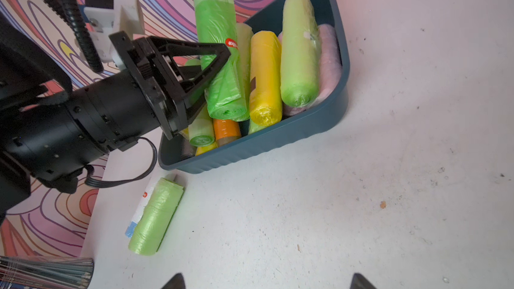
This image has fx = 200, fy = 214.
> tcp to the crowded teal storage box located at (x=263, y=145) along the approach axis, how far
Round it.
0.22 metres.
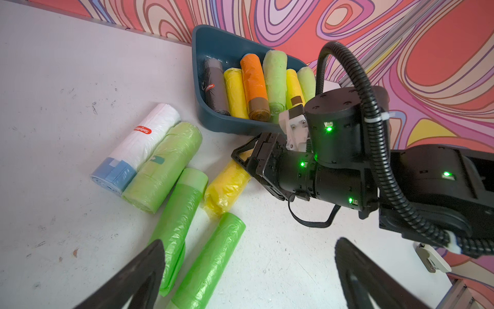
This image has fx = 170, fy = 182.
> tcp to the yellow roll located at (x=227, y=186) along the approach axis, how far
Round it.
0.15 metres.
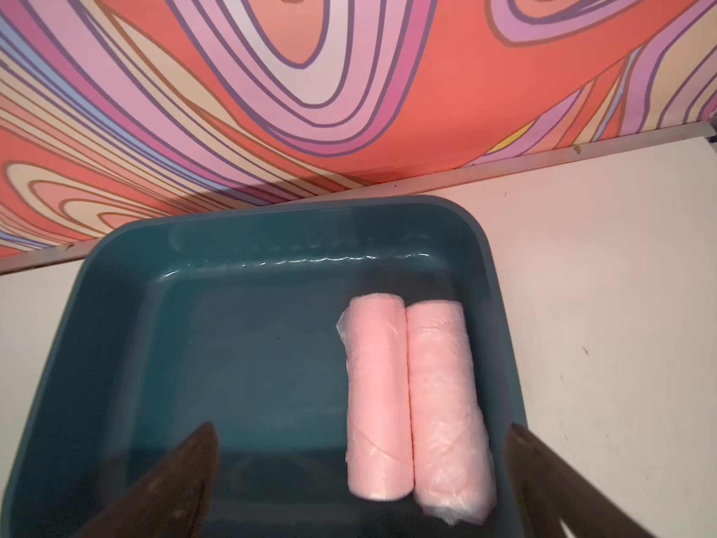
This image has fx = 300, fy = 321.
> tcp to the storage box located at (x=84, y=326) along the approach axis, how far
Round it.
0.16 metres.
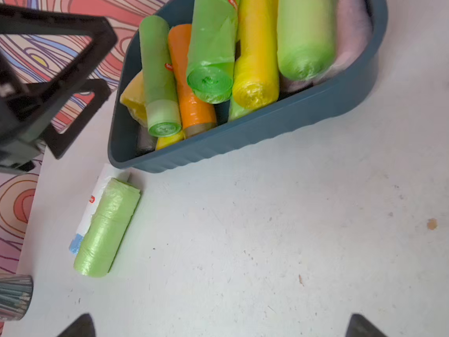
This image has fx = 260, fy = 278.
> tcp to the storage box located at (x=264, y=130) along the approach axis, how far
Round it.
0.20 metres.
